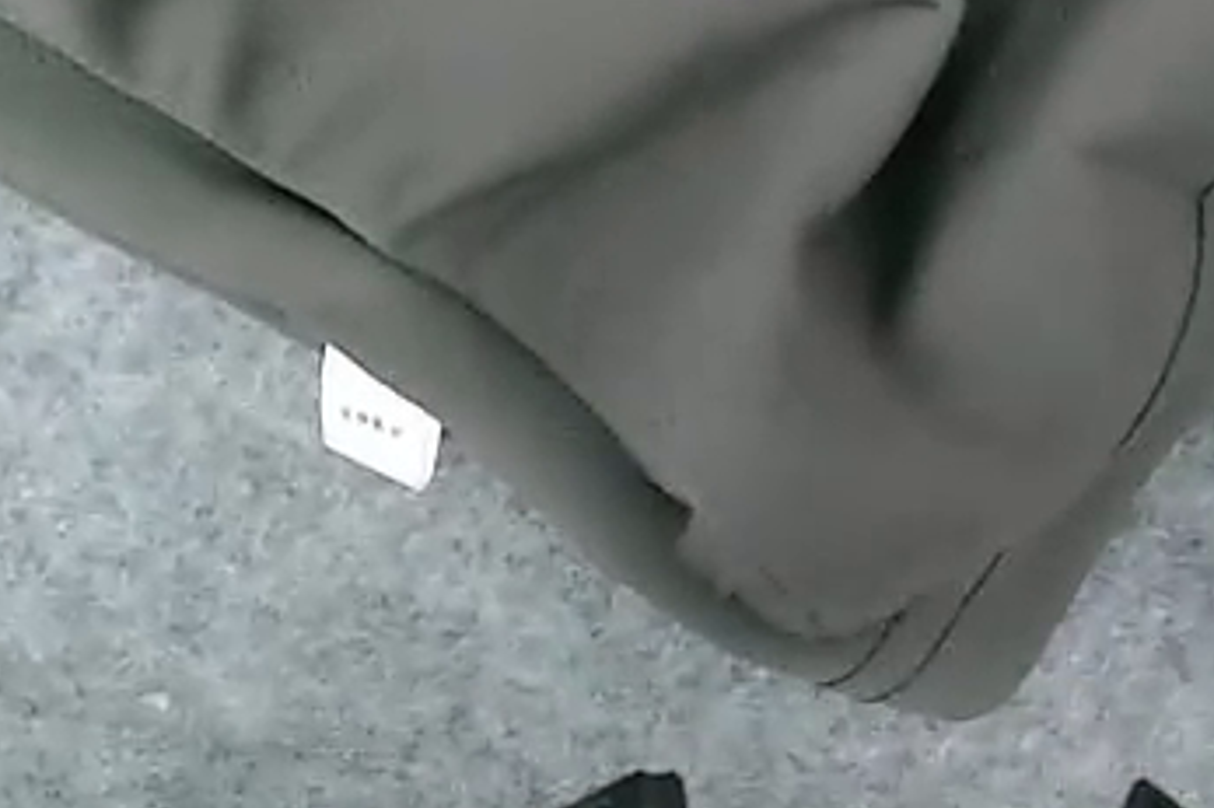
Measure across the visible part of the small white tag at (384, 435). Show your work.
True span ≈ 1.7 cm
Endpoints: (319, 389), (436, 472)
Span in the image = √((436 - 319)² + (472 - 389)²) = 143 px
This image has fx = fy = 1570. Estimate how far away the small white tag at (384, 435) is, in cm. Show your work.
Depth = focal length × true span / span in the image = 1570 × 1.7 / 143 = 18.7 cm
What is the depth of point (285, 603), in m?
0.198
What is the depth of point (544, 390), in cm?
18.2
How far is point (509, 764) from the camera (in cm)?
20.8
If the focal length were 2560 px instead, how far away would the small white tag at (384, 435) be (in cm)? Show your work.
Depth = focal length × true span / span in the image = 2560 × 1.7 / 143 = 30.4 cm
